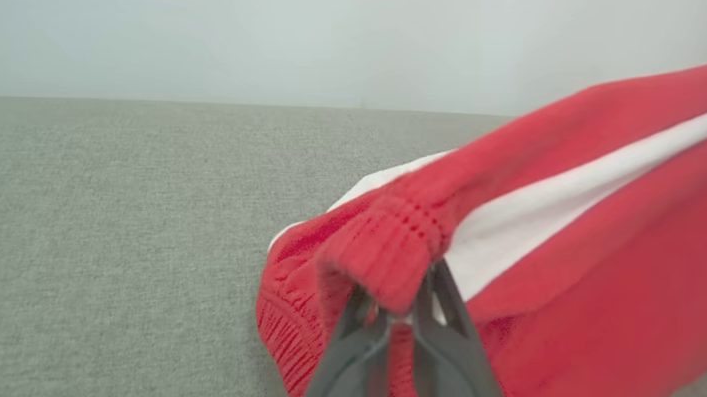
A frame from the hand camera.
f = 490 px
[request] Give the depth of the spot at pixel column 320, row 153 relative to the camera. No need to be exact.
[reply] Close to 33 cm.
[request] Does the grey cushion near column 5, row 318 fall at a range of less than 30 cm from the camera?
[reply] yes
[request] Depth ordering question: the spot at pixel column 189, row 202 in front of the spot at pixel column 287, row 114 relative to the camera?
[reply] yes
